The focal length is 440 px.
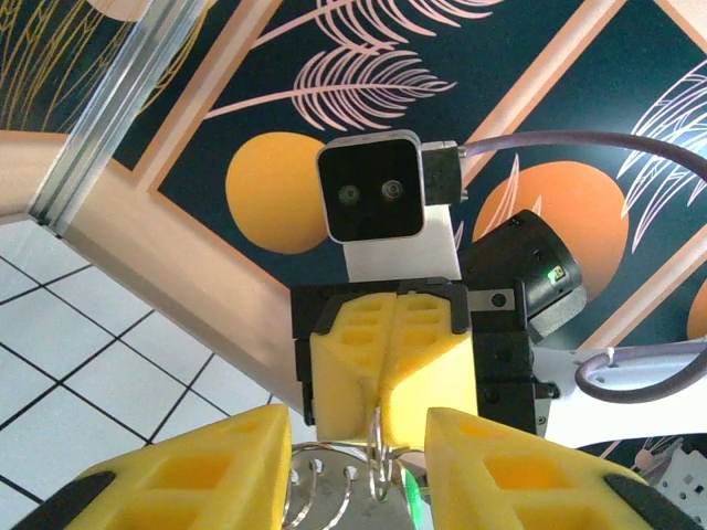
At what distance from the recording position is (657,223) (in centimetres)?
63.3

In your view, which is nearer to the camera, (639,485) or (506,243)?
(639,485)

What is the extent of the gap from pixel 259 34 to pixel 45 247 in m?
0.390

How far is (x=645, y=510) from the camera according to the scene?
0.184 feet

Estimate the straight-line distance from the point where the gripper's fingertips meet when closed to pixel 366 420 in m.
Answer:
0.020

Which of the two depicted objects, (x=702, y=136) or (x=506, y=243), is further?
(x=702, y=136)

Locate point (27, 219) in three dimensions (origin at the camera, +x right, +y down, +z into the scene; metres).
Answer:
(-0.446, -0.066, 0.594)

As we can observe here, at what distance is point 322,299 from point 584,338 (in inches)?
24.88

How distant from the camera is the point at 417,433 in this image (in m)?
0.113

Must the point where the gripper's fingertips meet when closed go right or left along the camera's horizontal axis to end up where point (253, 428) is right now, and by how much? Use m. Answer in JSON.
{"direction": "left", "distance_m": 0.019}

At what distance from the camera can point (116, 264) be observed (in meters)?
0.661

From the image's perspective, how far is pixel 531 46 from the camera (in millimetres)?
575

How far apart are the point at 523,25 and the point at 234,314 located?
578 millimetres

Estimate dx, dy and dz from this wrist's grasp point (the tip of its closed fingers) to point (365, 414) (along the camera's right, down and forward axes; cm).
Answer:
(0.2, 0.4, 1.9)

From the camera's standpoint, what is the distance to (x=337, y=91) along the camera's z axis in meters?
0.597

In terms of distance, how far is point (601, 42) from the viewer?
0.570 meters

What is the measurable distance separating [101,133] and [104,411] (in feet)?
1.270

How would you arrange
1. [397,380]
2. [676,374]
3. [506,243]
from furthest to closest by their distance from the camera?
[676,374] > [506,243] > [397,380]

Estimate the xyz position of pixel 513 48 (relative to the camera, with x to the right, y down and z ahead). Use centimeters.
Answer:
(21.5, -29.2, 57.6)

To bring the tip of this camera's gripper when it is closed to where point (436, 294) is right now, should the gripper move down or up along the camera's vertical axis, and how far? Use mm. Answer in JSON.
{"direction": "up", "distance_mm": 24}

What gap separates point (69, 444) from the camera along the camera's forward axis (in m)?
0.367

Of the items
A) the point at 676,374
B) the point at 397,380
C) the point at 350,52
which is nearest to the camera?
the point at 397,380

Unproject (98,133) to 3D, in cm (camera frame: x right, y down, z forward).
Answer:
(-34.8, -18.5, 59.7)

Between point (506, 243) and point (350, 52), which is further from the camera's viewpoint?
point (350, 52)

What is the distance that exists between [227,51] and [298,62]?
0.098 metres

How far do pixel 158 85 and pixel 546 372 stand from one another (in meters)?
0.598

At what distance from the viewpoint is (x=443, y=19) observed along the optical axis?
0.569 m
